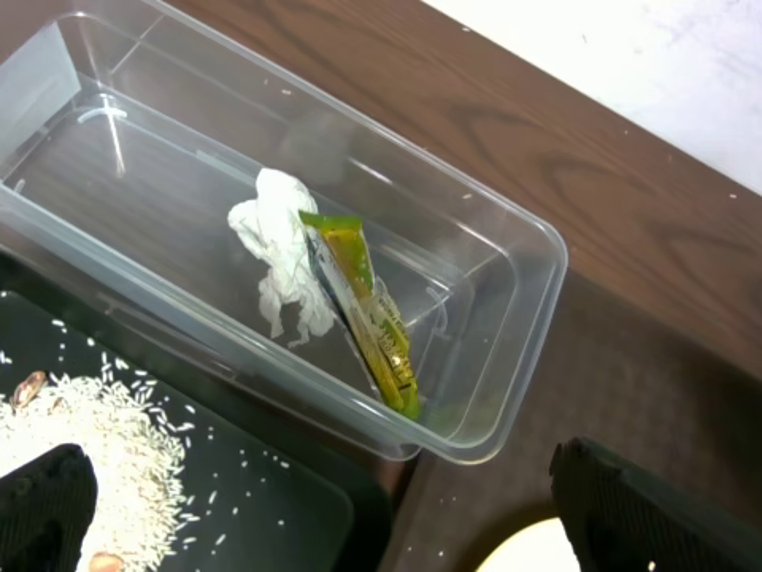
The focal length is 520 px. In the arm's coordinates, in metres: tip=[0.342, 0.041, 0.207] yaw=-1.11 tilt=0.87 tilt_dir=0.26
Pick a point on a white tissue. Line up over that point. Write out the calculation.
White tissue: pixel (264, 223)
Going straight down, the gripper lands at: (228, 488)
Offset right in the picture ≈ 0.007 m
Offset up in the picture ≈ 0.149 m
Picture right, in the arm's axes = (cos(yaw), sin(yaw)) = (cos(-1.11), sin(-1.11)) = (0.445, -0.896)
Picture up, in the arm's axes = (-sin(yaw), cos(yaw)) = (0.896, 0.445)
Move = offset right * picture right + offset up * picture up = 0.007 * (0.445, -0.896) + 0.149 * (0.896, 0.445) = (0.137, 0.060) m
Goal = tip + move = (0.342, 0.041) + (0.137, 0.060) = (0.479, 0.101) m
Length of the move = sqrt(0.137^2 + 0.060^2) = 0.150 m
Lined up already (within 0.02 m)? 0.150 >= 0.02, so no
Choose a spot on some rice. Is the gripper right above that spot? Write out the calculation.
Rice: pixel (3, 437)
Going straight down, the gripper lands at: (228, 488)
Offset right in the picture ≈ -0.121 m
Offset up in the picture ≈ 0.023 m
Picture right, in the arm's axes = (cos(yaw), sin(yaw)) = (cos(-1.11), sin(-1.11)) = (0.445, -0.896)
Picture up, in the arm's axes = (-sin(yaw), cos(yaw)) = (0.896, 0.445)
Move = offset right * picture right + offset up * picture up = -0.121 * (0.445, -0.896) + 0.023 * (0.896, 0.445) = (-0.033, 0.119) m
Goal = tip + move = (0.342, 0.041) + (-0.033, 0.119) = (0.309, 0.160) m
Length of the move = sqrt((-0.033)^2 + 0.119^2) = 0.123 m
Lined up (within 0.02 m)? 0.123 >= 0.02, so no
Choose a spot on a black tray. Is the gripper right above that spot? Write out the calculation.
Black tray: pixel (321, 494)
Going straight down, the gripper lands at: (228, 488)
Offset right in the picture ≈ 0.053 m
Offset up in the picture ≈ -0.003 m
Picture right, in the arm's axes = (cos(yaw), sin(yaw)) = (cos(-1.11), sin(-1.11)) = (0.445, -0.896)
Picture up, in the arm's axes = (-sin(yaw), cos(yaw)) = (0.896, 0.445)
Move = offset right * picture right + offset up * picture up = 0.053 * (0.445, -0.896) + (-0.003) * (0.896, 0.445) = (0.021, -0.049) m
Goal = tip + move = (0.342, 0.041) + (0.021, -0.049) = (0.363, -0.008) m
Length of the move = sqrt(0.021^2 + (-0.049)^2) = 0.053 m
Lined up (within 0.02 m)? 0.053 >= 0.02, so no
